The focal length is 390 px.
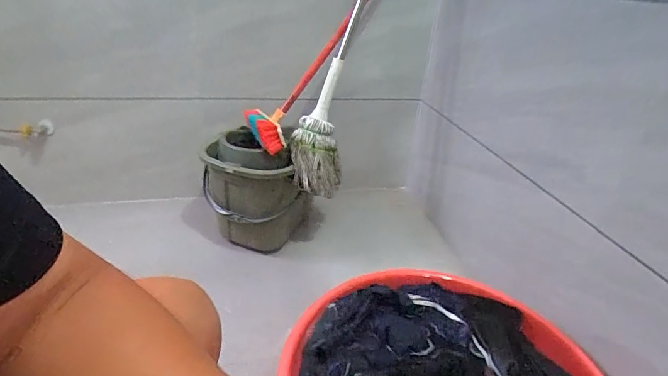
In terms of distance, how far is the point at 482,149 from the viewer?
1174mm

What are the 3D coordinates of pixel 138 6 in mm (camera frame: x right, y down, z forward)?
(-558, -517, 1122)

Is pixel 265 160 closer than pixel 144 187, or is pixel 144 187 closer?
pixel 265 160

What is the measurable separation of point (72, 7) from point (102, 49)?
12.4cm

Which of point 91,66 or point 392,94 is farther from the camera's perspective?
point 392,94

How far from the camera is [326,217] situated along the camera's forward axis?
1.417 metres

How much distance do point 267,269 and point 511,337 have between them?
730 mm

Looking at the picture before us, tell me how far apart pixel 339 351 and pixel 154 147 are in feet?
3.377

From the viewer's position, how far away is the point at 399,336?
74.6 cm

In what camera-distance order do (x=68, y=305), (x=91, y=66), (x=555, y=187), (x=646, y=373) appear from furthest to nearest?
(x=91, y=66) > (x=555, y=187) > (x=646, y=373) > (x=68, y=305)

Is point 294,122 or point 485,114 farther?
point 294,122

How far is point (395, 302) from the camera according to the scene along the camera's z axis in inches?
31.55

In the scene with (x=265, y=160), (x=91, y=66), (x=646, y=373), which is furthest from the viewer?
(x=91, y=66)

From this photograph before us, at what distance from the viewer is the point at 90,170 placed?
1.406 m

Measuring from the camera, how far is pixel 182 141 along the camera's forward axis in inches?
53.59

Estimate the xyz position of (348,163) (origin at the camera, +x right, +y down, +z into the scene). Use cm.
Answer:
(5.5, -9.6, 152.8)

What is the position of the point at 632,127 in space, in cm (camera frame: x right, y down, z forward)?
(51.9, -10.5, 68.5)

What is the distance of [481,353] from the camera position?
0.746 m

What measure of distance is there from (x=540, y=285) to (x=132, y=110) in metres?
1.359

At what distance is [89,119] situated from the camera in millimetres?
1387

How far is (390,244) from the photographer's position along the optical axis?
4.583 ft

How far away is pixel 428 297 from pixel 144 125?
111.4 cm

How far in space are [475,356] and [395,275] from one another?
240mm
